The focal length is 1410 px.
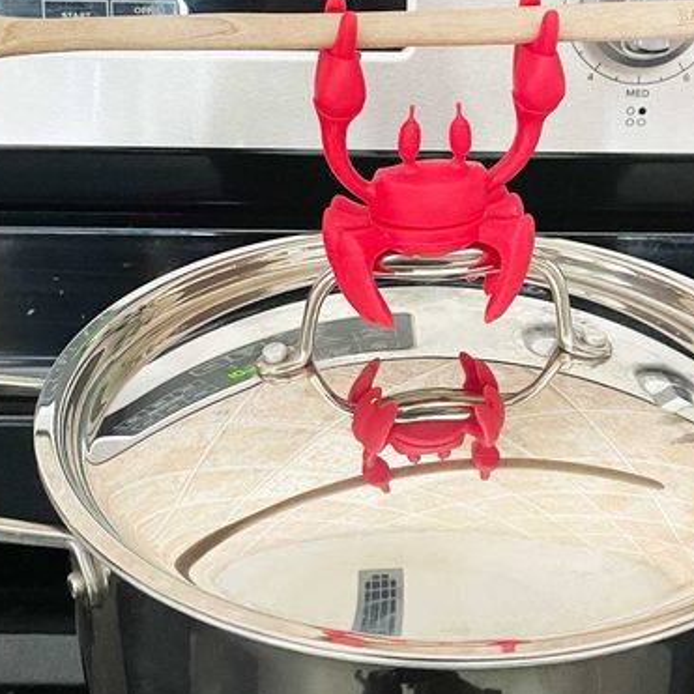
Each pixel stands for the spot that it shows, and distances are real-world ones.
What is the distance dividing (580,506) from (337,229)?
0.12m

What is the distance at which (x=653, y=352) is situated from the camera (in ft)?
1.75

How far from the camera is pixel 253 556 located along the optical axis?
0.44 meters

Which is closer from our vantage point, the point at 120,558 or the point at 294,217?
the point at 120,558

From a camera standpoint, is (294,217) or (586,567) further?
(294,217)

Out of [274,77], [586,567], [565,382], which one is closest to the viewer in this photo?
[586,567]

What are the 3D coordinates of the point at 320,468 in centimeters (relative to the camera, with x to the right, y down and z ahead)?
(-1, 4, 48)

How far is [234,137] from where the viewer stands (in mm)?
636

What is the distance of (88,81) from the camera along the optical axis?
2.06 ft

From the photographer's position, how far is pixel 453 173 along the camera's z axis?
470mm

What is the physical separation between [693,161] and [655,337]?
0.13 metres

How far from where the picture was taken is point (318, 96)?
0.48 m

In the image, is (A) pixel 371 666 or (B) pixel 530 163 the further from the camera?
(B) pixel 530 163

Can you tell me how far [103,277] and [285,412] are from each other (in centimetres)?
21

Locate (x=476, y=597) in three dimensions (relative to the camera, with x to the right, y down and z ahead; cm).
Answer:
(4, 8, 42)

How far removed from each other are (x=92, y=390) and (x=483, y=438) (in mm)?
140

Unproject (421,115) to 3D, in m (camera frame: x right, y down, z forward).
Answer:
(0.03, -0.10, 0.63)

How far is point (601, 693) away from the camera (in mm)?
379

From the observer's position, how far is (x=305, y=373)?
518mm

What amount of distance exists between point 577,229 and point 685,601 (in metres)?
0.31

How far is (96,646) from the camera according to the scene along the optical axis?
1.44 feet

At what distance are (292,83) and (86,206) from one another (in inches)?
4.6

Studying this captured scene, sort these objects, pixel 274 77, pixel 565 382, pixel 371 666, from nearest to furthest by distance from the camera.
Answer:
pixel 371 666 < pixel 565 382 < pixel 274 77
